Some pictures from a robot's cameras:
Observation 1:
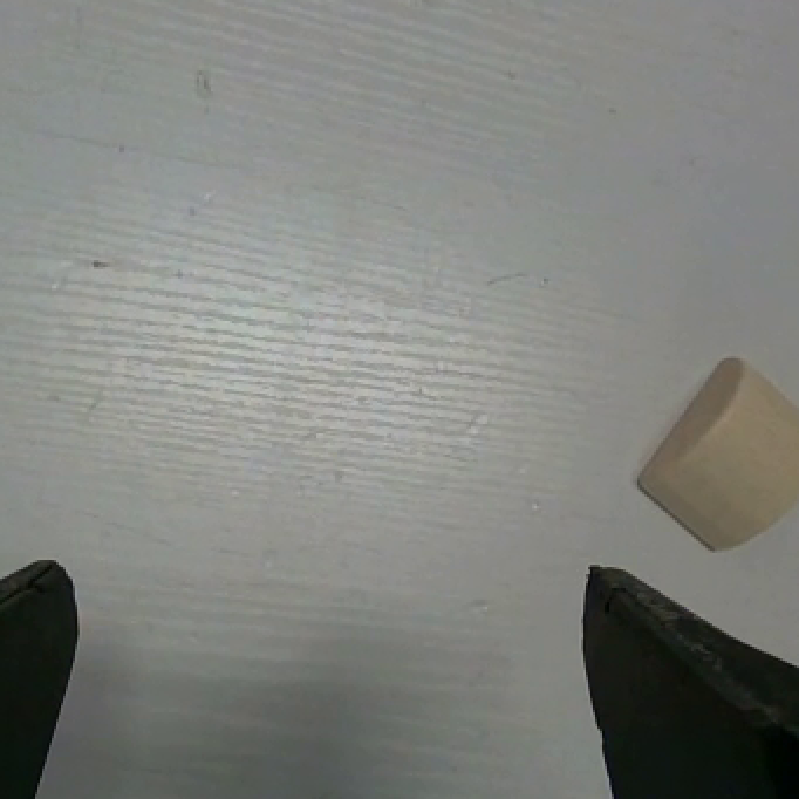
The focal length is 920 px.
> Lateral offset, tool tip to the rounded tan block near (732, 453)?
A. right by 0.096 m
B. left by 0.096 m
A
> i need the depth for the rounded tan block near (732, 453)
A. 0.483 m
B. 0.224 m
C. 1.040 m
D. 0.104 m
B
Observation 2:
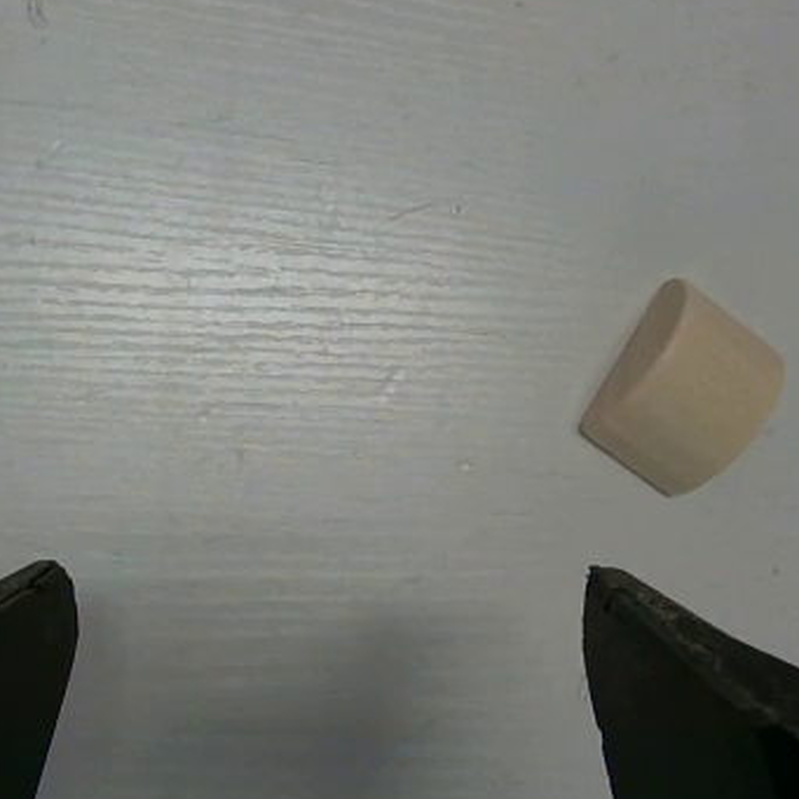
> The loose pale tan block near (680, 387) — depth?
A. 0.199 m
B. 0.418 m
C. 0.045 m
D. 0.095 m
A
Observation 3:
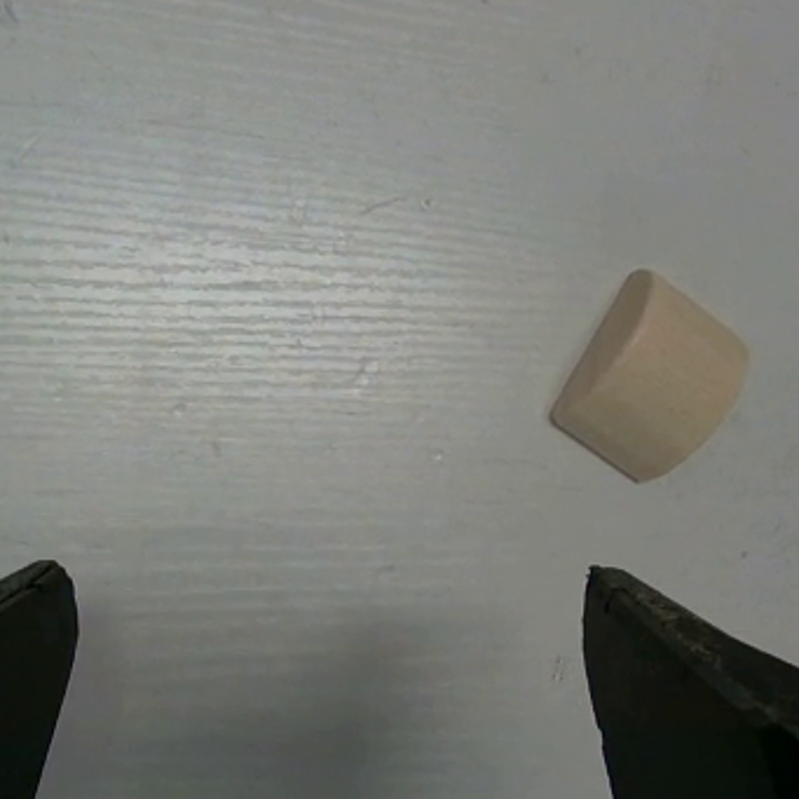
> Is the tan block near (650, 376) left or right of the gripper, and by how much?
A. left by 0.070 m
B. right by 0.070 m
B
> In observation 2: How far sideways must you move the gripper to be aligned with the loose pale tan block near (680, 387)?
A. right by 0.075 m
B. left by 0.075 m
A
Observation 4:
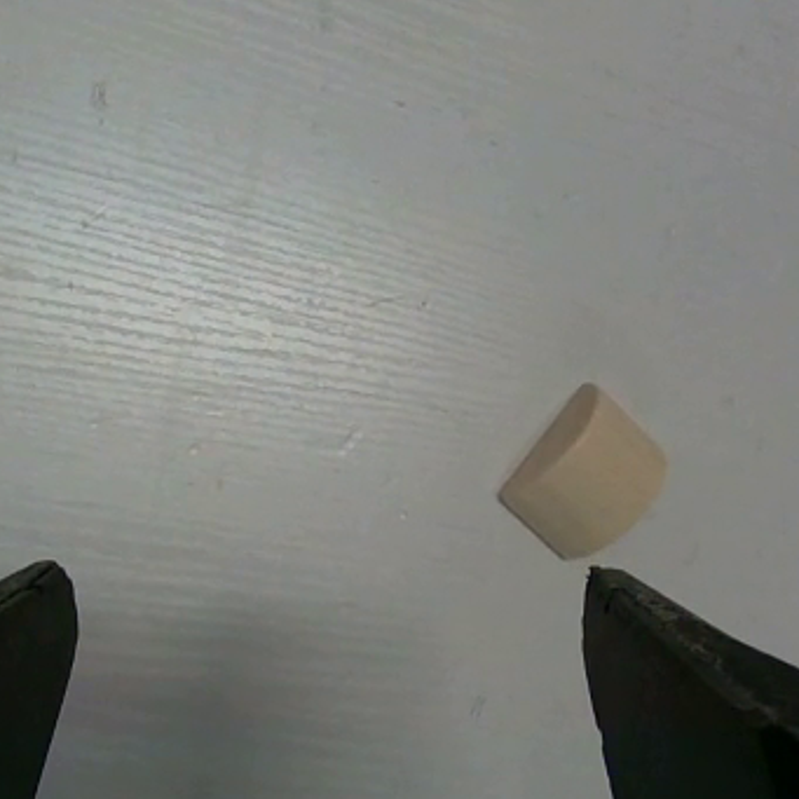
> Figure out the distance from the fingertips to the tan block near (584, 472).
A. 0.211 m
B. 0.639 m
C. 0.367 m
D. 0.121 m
D
